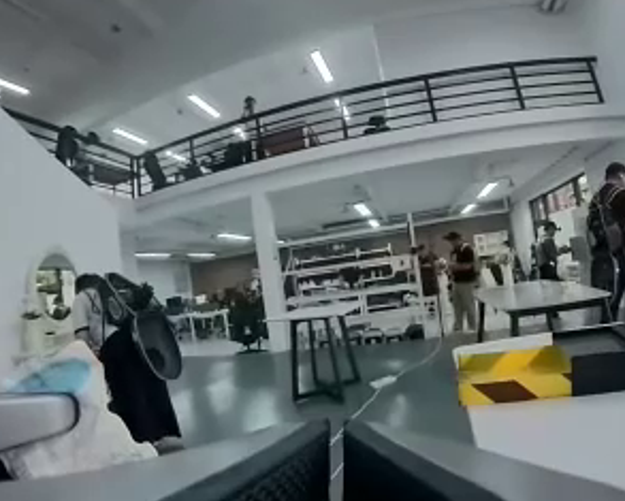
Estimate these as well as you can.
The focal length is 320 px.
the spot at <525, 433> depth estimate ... 39.6 cm
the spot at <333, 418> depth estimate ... 212.5 cm
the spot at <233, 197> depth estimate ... 468.2 cm
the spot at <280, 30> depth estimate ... 478.5 cm
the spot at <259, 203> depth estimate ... 457.5 cm
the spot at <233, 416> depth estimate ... 248.6 cm
